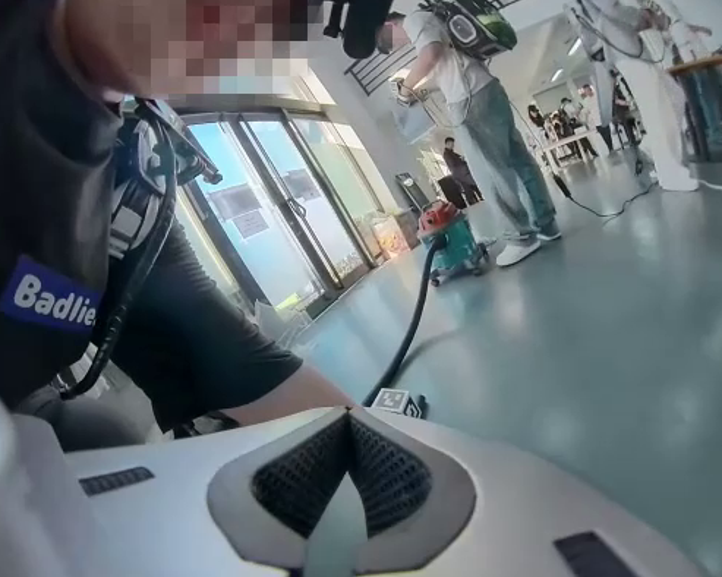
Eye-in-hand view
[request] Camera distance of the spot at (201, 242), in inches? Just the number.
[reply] 60.4
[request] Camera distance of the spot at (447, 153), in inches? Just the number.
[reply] 169.1
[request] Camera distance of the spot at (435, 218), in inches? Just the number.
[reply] 47.9
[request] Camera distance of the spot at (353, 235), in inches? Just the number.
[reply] 112.9
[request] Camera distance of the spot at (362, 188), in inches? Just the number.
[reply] 132.1
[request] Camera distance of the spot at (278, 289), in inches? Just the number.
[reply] 76.8
